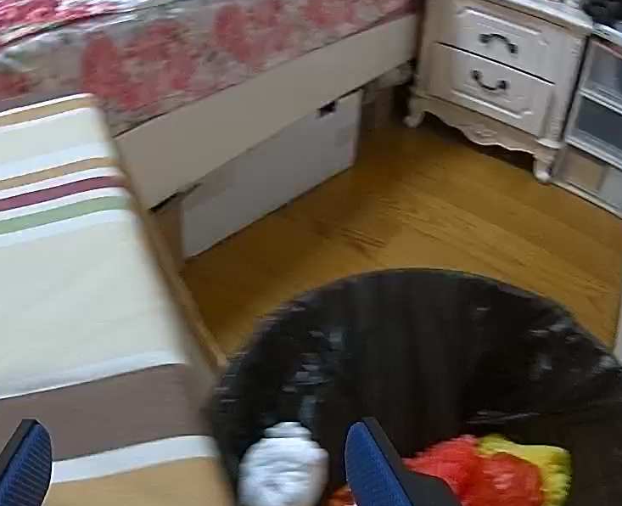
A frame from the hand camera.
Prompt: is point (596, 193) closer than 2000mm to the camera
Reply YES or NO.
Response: YES.

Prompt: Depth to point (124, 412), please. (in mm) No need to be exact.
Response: Looks like 154mm.

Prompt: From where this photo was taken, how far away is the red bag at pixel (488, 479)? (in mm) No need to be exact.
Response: The red bag at pixel (488, 479) sits about 260mm away.

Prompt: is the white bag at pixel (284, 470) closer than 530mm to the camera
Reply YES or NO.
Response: YES.

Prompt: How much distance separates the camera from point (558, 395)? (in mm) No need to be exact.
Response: I'd estimate 314mm.

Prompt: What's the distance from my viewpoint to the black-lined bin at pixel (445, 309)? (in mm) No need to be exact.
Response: Around 333mm.

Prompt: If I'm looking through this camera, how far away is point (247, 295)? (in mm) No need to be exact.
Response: About 1101mm.

